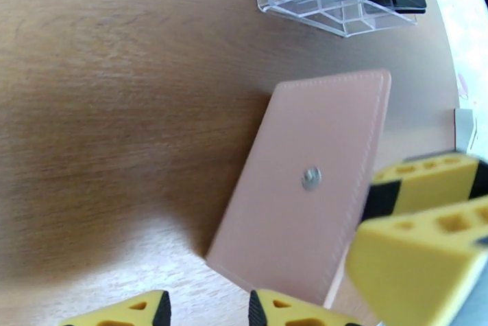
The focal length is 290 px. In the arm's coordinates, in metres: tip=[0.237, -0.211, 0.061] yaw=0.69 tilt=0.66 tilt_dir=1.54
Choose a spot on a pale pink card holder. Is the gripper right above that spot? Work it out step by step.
Pale pink card holder: pixel (284, 234)
Spot straight below the gripper: (170, 251)
Gap right in the picture ≈ 0.033 m
Gap up in the picture ≈ 0.016 m
Picture right, in the arm's axes = (cos(yaw), sin(yaw)) = (cos(0.69), sin(0.69)) = (0.771, 0.637)
Picture up, in the arm's axes = (-sin(yaw), cos(yaw)) = (-0.637, 0.771)
Move = gap right × picture right + gap up × picture up = 0.033 × (0.771, 0.637) + 0.016 × (-0.637, 0.771) = (0.015, 0.033) m
Target = tip + move = (0.237, -0.211) + (0.015, 0.033) = (0.252, -0.178) m
Length of the move = √(0.015² + 0.033²) = 0.036 m
Lined up (within 0.02 m)? 0.036 ≥ 0.02, so no
